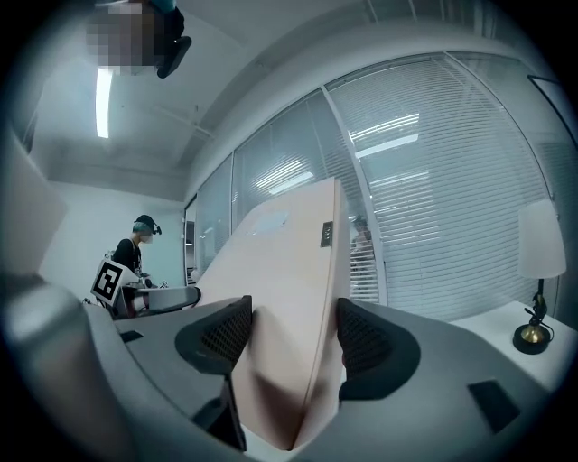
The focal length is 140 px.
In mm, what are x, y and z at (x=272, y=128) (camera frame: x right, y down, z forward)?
(-154, -867, 1012)

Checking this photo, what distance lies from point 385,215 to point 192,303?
2.254 ft

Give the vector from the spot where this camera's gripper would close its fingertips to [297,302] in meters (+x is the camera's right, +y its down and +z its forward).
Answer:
(0.012, 0.000, -0.015)

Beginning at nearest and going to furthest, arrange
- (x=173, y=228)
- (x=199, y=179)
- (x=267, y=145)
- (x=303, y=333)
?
(x=303, y=333) < (x=267, y=145) < (x=199, y=179) < (x=173, y=228)

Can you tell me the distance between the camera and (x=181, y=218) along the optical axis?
95.16 inches

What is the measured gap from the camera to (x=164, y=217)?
2177mm

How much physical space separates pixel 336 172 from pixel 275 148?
568 millimetres

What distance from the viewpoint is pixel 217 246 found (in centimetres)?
132.9

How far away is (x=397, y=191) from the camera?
49.5 cm

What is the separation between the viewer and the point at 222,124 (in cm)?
172.2

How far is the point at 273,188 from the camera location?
93.1 centimetres

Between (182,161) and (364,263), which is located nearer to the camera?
(364,263)

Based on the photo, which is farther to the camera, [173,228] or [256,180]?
[173,228]

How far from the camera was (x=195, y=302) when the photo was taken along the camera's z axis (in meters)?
0.154

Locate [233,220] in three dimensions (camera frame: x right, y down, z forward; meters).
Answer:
(-0.515, -0.078, 1.182)

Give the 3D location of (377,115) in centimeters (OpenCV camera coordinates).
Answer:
(47.6, -61.6, 53.4)

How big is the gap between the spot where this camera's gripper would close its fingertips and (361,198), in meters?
0.628

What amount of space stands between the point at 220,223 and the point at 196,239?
829mm

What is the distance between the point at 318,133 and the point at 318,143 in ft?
0.241

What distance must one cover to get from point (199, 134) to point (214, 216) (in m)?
1.696

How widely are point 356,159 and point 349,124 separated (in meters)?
0.244

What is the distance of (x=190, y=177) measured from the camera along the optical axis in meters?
2.441

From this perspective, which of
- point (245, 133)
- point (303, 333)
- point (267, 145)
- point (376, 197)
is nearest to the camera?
point (303, 333)

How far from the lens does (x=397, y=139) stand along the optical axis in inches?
19.04

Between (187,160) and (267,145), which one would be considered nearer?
(267,145)

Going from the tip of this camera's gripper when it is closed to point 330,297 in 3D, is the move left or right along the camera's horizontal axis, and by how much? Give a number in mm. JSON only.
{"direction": "right", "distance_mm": 34}

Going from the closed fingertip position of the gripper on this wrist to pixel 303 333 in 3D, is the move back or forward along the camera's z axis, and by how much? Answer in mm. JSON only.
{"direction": "back", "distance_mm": 35}
